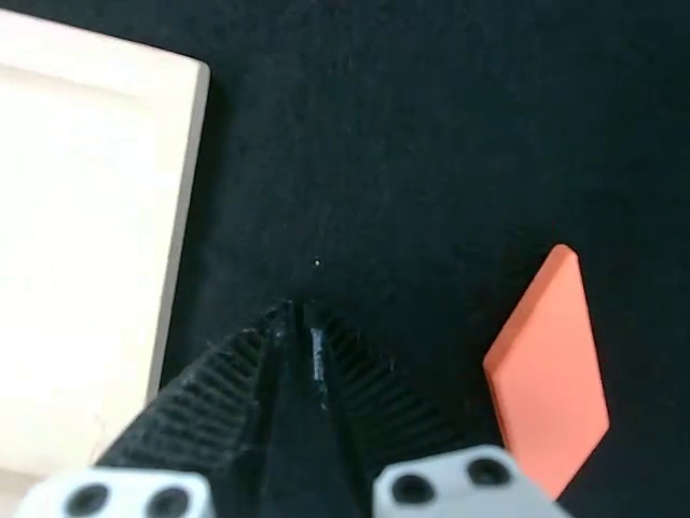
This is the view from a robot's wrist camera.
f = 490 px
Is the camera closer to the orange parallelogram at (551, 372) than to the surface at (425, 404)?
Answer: nope
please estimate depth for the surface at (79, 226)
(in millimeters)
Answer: 116 millimeters
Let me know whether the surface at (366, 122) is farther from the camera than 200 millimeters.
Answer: nope
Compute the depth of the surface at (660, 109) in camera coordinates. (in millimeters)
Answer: 111 millimeters
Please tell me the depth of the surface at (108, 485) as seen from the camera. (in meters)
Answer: 0.073 meters
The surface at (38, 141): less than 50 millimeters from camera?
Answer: nope
